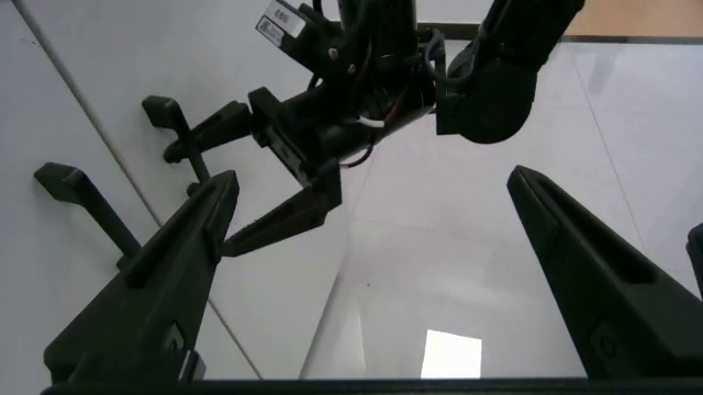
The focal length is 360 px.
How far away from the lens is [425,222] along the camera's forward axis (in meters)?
1.016

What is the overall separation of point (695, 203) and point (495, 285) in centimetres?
67.0

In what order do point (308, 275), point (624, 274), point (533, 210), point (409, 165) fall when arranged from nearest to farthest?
point (624, 274) → point (533, 210) → point (308, 275) → point (409, 165)

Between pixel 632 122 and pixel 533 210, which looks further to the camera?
pixel 632 122

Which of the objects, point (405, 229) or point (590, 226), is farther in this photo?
point (405, 229)

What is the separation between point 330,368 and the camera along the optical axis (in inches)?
30.48

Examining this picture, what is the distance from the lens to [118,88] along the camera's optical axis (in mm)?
260

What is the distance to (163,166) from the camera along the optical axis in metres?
0.307

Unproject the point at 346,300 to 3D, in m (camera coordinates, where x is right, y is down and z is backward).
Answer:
(-0.004, 0.237, -0.878)

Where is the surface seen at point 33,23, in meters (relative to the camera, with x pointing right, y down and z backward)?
(-0.177, -0.101, -0.204)

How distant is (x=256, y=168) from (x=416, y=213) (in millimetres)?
671

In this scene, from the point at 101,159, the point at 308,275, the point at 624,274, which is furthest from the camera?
the point at 308,275

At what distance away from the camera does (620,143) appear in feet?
3.882

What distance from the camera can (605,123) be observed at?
1255 mm

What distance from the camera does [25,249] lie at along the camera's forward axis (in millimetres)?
215

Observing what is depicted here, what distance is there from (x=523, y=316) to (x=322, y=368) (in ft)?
1.518

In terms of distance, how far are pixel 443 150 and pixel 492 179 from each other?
19.5cm

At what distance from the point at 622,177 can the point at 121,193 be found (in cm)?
128.4

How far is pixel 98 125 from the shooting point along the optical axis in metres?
0.250

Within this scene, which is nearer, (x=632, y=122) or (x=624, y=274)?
(x=624, y=274)

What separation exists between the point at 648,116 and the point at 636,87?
204 millimetres

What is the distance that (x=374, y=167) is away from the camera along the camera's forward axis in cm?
120.0

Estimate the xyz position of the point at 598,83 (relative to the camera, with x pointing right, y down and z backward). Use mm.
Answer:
(1002, -476, -1431)
